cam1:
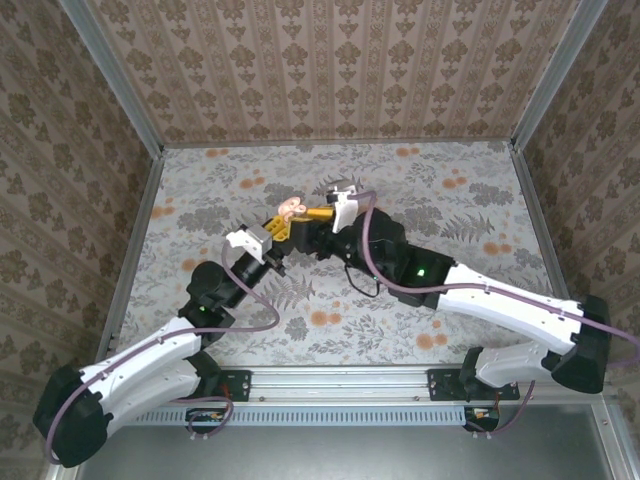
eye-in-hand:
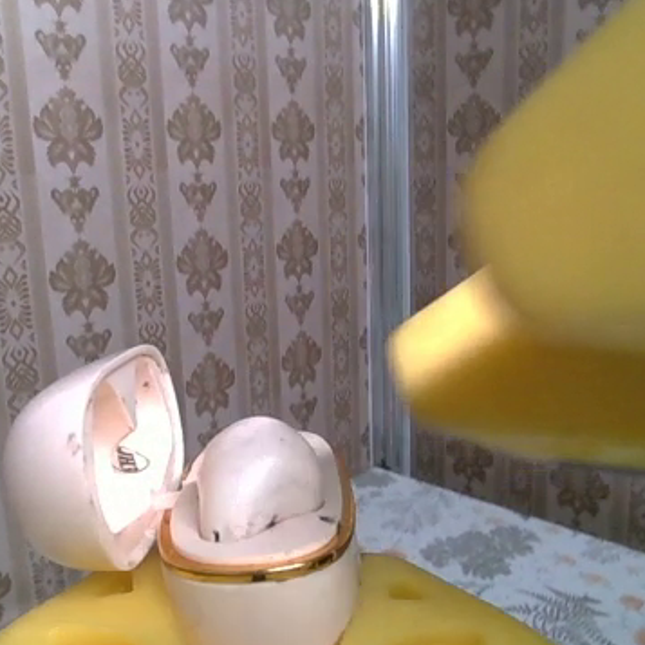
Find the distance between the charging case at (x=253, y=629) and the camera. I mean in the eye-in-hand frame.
approximately 0.068 meters
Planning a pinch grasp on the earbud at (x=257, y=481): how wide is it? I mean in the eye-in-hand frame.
approximately 0.014 meters
